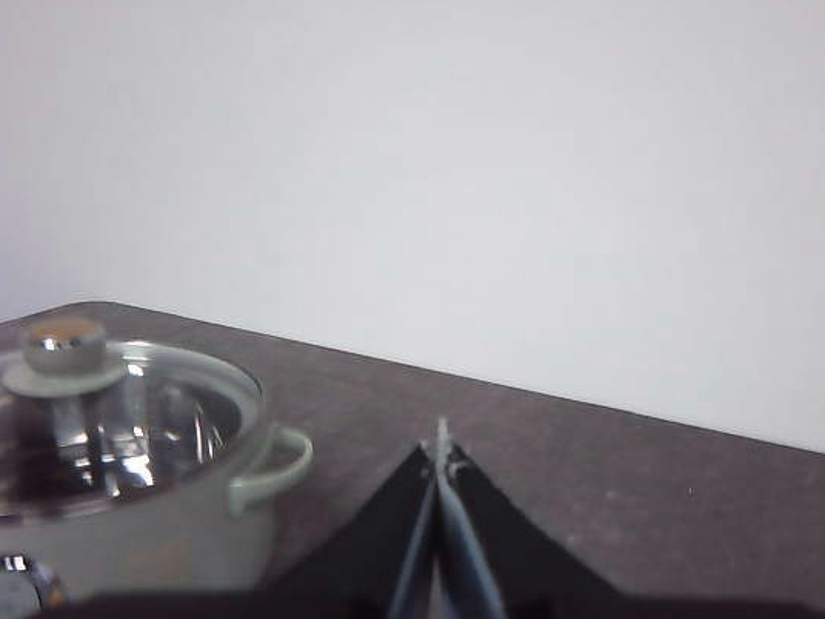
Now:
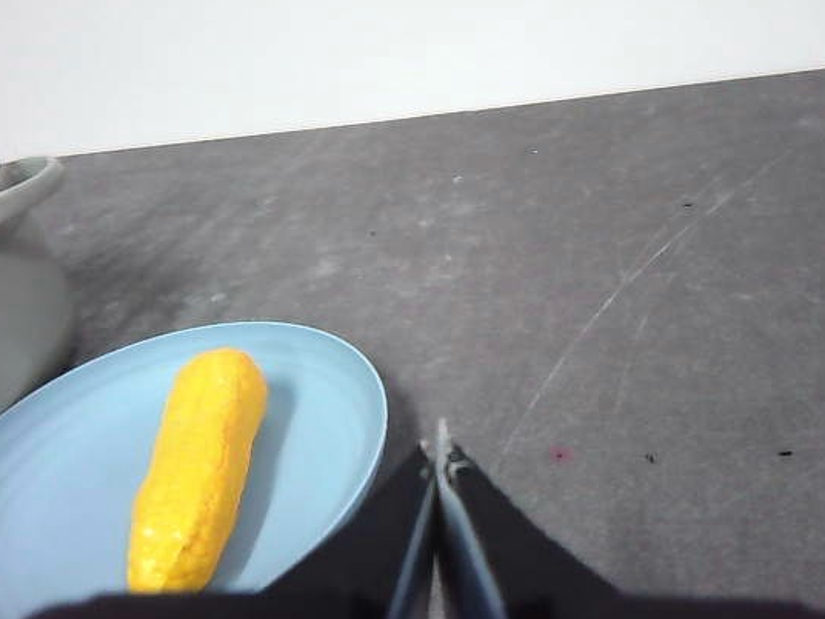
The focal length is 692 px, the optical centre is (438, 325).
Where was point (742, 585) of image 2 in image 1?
out of view
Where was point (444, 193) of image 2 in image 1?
[595, 509]
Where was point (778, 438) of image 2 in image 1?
out of view
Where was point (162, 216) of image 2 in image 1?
[350, 440]
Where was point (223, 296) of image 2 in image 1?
hidden
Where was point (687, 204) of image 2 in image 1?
out of view
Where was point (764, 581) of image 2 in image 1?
out of view
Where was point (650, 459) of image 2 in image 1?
out of view
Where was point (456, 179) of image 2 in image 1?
[609, 495]
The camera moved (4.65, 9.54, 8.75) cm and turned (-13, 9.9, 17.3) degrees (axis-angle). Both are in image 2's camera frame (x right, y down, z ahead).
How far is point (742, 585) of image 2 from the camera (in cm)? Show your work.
Match in image 1: out of view, so can't triangulate
Depth by eye ≈ 23.3 cm
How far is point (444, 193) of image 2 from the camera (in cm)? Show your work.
Match in image 1: (595, 509)
Lens distortion: small
Corrected for the turn = (595, 509) rotated by (13, -9.9, -17.3) degrees = (493, 313)
Shift in y = 313 - 193 = 120 px
Pixels from centre = 313 - 325 = -12 px
Depth = (focal length * move down - pixels from centre * move ahead) / shift = (692 * 9.54 - (-12) * 8.75) / 120 = (6601.68 - (-105)) / 120 = 6706.68 / 120 = 55.9 cm
